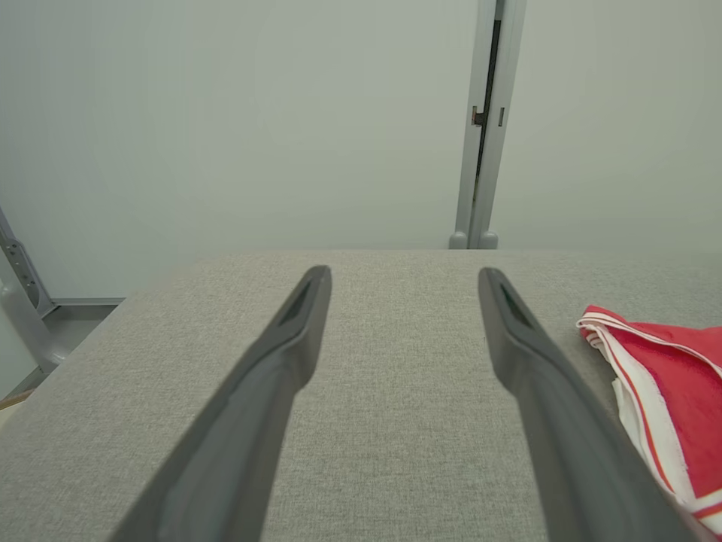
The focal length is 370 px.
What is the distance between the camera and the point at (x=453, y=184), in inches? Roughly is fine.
Somewhere near 29 in.
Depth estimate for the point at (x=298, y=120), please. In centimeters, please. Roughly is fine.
69 cm.
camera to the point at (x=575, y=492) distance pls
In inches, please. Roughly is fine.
Approximately 2 in.
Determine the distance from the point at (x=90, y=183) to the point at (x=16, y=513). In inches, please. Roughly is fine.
About 29 in.
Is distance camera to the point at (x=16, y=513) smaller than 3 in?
no
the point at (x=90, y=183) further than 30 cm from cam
yes
